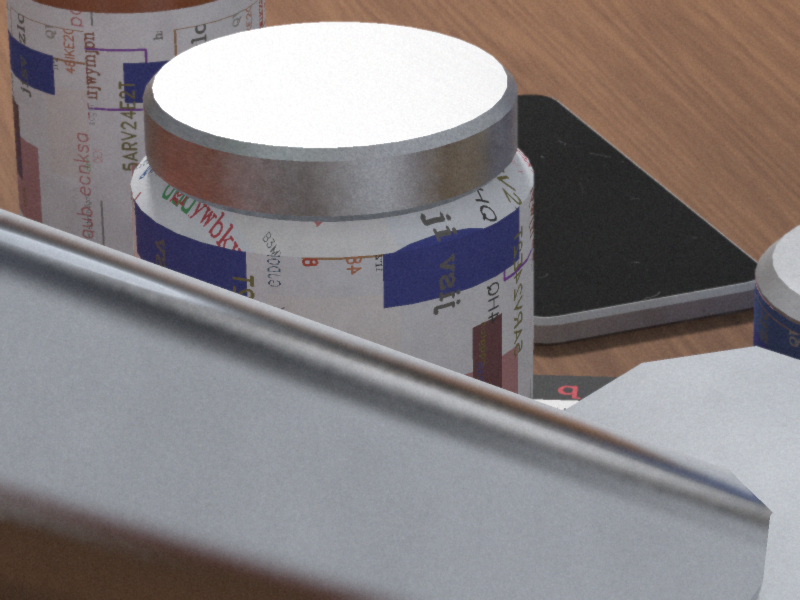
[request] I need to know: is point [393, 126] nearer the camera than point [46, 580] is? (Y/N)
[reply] N.
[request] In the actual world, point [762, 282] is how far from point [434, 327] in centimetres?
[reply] 20.7
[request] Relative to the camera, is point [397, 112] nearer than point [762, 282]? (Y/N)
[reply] Y.
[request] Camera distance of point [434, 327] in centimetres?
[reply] 66.4
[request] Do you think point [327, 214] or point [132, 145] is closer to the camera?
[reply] point [327, 214]
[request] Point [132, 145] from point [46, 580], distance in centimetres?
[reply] 35.6
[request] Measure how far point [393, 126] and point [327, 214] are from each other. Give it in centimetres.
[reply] 2.1
